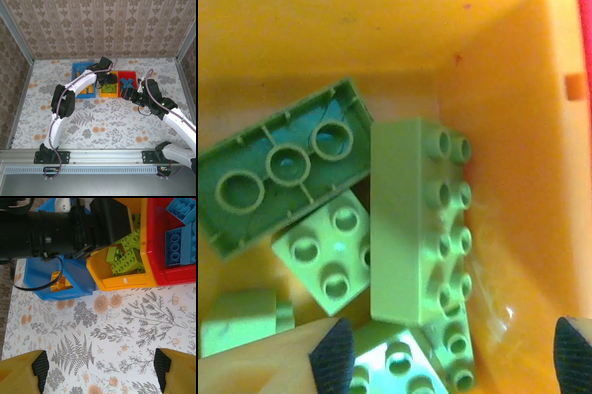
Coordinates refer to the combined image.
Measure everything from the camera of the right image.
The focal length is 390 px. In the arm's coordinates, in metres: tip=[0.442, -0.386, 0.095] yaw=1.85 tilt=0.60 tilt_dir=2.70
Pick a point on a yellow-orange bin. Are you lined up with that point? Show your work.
Yellow-orange bin: at (524, 154)
Going straight down, the gripper lands at: (421, 308)
Offset right in the picture: about 0.025 m
Offset up in the picture: about 0.045 m
Picture right, in the arm's axes = (cos(yaw), sin(yaw)) = (cos(1.85), sin(1.85)) = (-0.276, 0.961)
Picture up, in the arm's axes = (-sin(yaw), cos(yaw)) = (-0.961, -0.276)
Move = offset right * picture right + offset up * picture up = 0.025 * (-0.276, 0.961) + 0.045 * (-0.961, -0.276) = (-0.050, 0.012) m
Goal = tip + move = (0.442, -0.386) + (-0.050, 0.012) = (0.392, -0.374) m
Distance to move = sqrt((-0.050)^2 + 0.012^2) = 0.051 m
Lined up (within 0.02 m)? 0.051 >= 0.02, so no
